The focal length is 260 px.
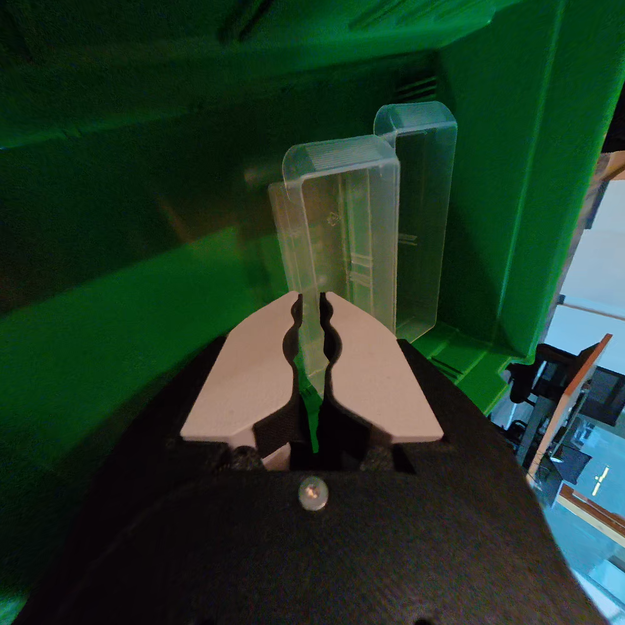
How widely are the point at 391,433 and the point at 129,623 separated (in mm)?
54

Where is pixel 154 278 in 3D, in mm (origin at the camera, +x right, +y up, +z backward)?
(-73, 16, -122)

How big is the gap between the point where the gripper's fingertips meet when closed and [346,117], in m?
0.11

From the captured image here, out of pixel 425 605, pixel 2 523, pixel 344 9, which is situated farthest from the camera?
pixel 2 523

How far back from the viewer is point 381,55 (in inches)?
4.87

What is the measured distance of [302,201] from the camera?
0.11 metres

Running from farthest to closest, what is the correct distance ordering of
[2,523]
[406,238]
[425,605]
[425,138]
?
[406,238]
[425,138]
[2,523]
[425,605]

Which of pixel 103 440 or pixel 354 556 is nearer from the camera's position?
pixel 354 556

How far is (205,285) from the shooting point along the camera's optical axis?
137 millimetres

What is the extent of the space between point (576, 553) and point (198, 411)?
6855mm

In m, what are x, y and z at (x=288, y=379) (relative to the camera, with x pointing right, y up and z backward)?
(-0.007, -0.020, -0.079)

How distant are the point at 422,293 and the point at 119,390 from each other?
0.21 m

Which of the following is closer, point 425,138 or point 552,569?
point 552,569

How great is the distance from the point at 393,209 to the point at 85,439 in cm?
19.1

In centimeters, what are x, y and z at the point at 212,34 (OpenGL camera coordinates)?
(-2.4, 6.7, -6.3)

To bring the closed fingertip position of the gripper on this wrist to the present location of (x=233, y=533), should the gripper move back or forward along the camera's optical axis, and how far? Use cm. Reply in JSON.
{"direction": "back", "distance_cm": 10.0}

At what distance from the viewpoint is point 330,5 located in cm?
6.9

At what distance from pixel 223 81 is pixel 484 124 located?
0.14 m

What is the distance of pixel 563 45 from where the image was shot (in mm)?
112

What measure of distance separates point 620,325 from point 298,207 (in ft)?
17.24

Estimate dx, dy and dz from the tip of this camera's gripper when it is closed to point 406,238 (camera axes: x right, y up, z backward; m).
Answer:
(0.071, 0.048, -0.054)

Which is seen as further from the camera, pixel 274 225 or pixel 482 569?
pixel 274 225

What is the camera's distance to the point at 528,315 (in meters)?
0.18

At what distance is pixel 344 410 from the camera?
70 millimetres

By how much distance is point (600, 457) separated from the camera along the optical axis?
3.75 metres

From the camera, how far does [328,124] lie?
0.477ft

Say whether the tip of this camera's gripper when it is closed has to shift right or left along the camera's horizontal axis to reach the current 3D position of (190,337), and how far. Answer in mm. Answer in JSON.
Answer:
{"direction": "left", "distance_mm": 66}
